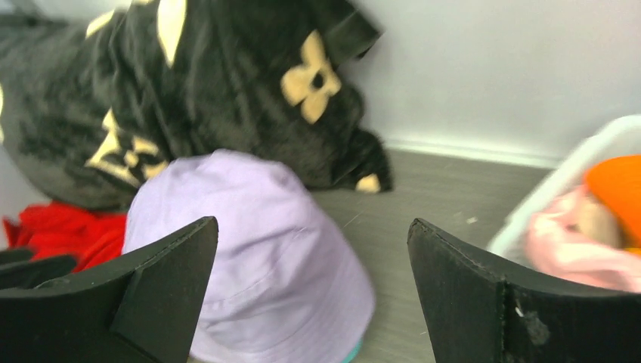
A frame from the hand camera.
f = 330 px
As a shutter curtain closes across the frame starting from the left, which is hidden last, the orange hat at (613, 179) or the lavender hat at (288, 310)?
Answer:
the orange hat
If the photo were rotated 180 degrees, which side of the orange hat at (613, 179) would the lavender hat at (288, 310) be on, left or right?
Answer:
right
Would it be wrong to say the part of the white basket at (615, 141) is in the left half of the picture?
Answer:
yes
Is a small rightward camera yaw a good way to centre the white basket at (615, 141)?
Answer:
yes
